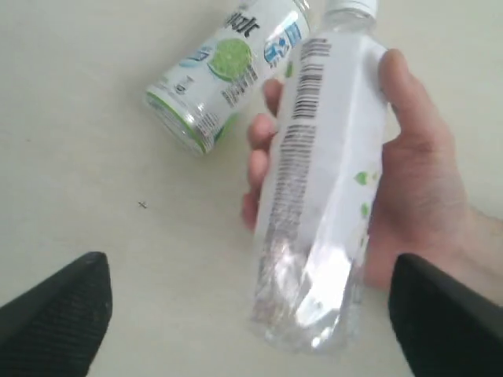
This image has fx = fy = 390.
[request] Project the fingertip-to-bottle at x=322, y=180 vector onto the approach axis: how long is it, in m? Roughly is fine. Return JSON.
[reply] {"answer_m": 0.06}
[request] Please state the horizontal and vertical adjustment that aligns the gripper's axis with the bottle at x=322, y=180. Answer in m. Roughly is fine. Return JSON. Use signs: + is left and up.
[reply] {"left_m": -0.03, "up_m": 0.01}
